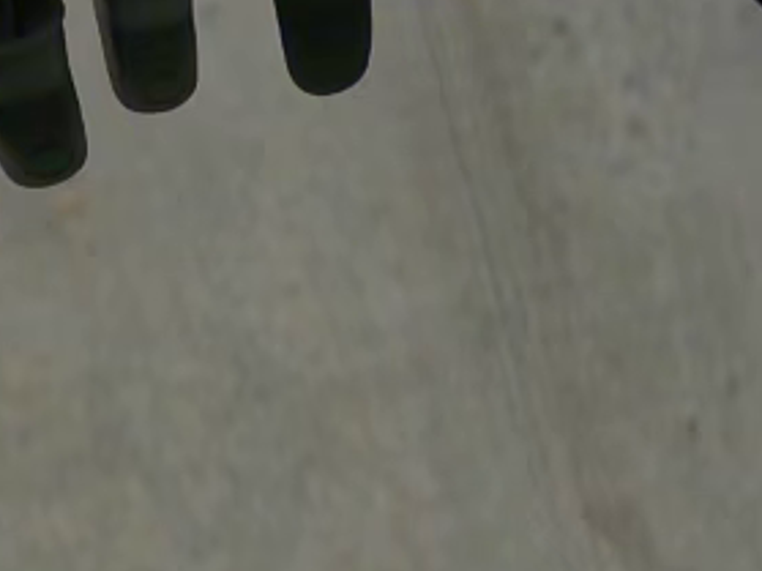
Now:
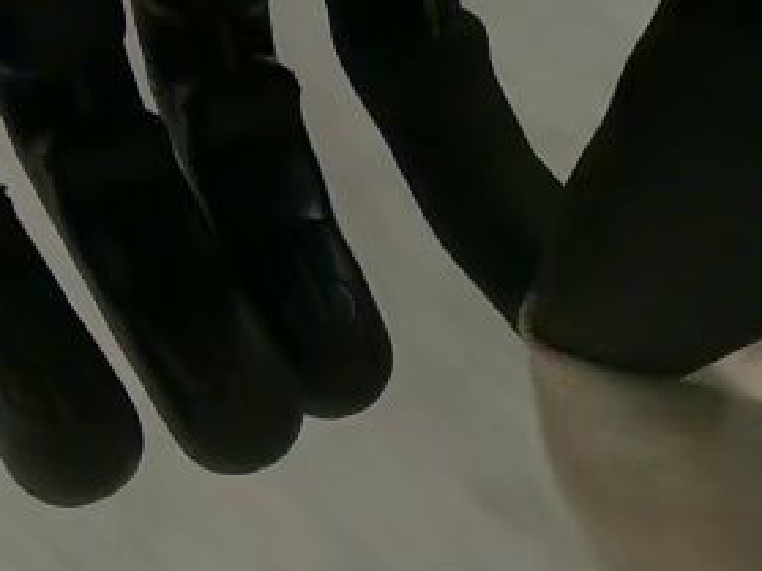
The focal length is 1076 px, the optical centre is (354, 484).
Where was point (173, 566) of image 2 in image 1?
[312, 498]
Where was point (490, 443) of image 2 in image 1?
[599, 461]
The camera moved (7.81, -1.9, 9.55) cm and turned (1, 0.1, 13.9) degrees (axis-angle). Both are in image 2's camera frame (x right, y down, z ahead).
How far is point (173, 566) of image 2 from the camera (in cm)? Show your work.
In image 1: (312, 498)
Lens distortion: small
With the camera's turn undone = (312, 498) rotated by (-1, -0.1, -13.9) degrees = (317, 527)
Shift in x = 317 - 173 = 144 px
Pixels from centre = 317 - 354 = -37 px
Depth = (focal length * move right - pixels from centre * move ahead) / shift = (1076 * 7.81 - (-37) * 9.55) / 144 = (8403.56 - (-353.35)) / 144 = 8756.91 / 144 = 60.8 cm
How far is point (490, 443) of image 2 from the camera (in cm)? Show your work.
In image 1: (599, 461)
Lens distortion: small
With the camera's turn undone = (599, 461) rotated by (-1, -0.1, -13.9) degrees = (586, 422)
Shift in x = 586 - 490 = 96 px
Pixels from centre = 586 - 354 = 232 px
Depth = (focal length * move right - pixels from centre * move ahead) / shift = (1076 * 7.81 - 232 * 9.55) / 96 = (8403.56 - 2215.6) / 96 = 6187.96 / 96 = 64.5 cm
